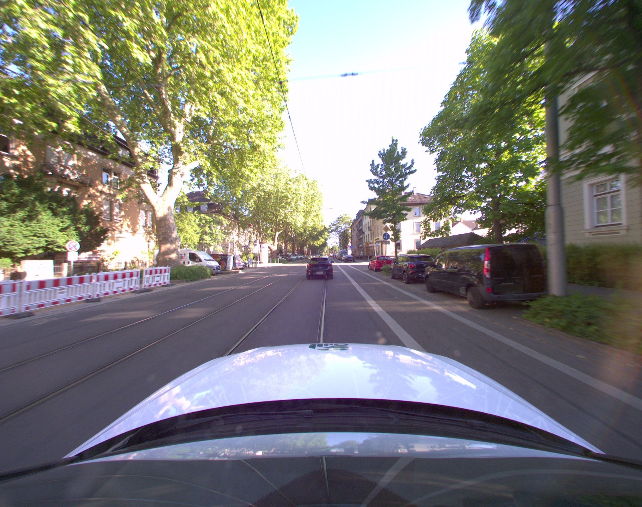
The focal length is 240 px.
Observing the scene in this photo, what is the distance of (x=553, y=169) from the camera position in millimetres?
5012

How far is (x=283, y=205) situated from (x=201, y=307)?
35.2 metres

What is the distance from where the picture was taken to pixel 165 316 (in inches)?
251

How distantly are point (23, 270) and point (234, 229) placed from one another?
4418cm

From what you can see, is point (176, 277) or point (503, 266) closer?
point (503, 266)

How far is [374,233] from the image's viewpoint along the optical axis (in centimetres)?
5098

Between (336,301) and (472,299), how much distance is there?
4.00 meters

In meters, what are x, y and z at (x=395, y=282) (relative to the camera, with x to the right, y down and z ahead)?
(3.94, 1.70, 13.52)

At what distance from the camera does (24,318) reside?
277 inches

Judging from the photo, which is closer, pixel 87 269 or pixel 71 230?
pixel 71 230

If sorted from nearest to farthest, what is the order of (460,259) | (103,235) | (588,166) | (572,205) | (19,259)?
1. (588,166)
2. (460,259)
3. (572,205)
4. (19,259)
5. (103,235)

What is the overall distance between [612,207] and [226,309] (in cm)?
1470

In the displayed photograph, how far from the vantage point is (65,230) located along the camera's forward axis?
1633 centimetres

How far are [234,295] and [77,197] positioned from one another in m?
18.1

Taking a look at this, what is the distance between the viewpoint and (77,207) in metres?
17.9

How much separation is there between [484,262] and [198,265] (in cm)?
1938

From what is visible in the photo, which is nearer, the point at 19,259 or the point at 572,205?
the point at 572,205

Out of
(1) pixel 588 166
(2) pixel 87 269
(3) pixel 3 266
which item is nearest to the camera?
(1) pixel 588 166

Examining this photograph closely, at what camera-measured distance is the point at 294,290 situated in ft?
35.3

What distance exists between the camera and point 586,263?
8526 millimetres

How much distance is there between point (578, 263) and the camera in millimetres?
8829

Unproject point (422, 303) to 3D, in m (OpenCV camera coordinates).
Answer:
(3.05, 1.60, 7.57)

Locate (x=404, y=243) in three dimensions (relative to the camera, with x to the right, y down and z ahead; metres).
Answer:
(13.84, -1.45, 41.91)
